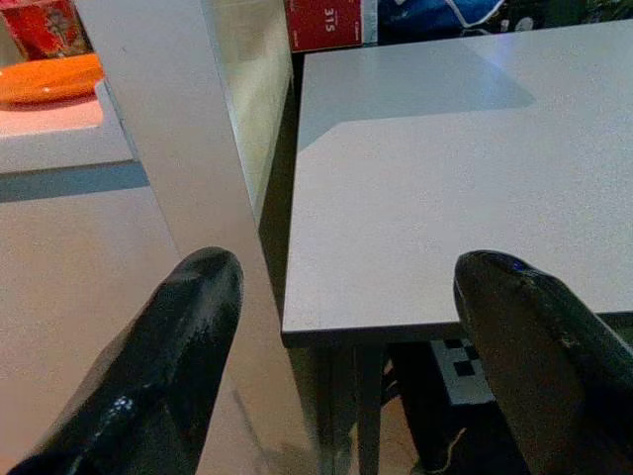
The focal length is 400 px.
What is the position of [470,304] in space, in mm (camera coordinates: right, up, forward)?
(38, -17, 98)

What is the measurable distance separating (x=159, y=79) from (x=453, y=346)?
0.68 metres

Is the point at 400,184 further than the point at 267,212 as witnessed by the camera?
No

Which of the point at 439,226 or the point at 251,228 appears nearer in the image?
the point at 439,226

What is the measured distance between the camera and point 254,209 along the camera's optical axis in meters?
0.39

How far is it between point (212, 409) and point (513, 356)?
0.197 ft

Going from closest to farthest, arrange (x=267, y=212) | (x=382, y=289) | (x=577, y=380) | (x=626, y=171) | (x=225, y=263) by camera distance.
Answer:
(x=577, y=380), (x=225, y=263), (x=382, y=289), (x=626, y=171), (x=267, y=212)

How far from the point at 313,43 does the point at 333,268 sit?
65.3 centimetres

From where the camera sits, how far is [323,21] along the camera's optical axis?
76.8 centimetres

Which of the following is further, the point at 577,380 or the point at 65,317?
the point at 65,317

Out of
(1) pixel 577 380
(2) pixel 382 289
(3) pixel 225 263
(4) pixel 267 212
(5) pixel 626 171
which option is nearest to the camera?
(1) pixel 577 380

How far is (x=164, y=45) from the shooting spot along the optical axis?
0.29 metres

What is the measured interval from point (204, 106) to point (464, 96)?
1.114 ft

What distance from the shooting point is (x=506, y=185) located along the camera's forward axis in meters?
0.33

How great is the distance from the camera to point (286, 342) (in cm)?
24.1

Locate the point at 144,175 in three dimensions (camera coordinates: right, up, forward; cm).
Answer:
(-15.5, 5.2, 36.1)

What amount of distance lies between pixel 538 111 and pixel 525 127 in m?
0.05

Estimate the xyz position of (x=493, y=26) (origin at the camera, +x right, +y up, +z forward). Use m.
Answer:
(0.372, 0.437, 0.840)

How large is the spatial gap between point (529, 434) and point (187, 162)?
0.33 meters

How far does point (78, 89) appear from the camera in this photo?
39.4cm

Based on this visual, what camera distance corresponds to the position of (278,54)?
0.63 m

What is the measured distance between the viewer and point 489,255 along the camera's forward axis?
0.09 meters

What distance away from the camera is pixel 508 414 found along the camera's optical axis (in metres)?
0.08
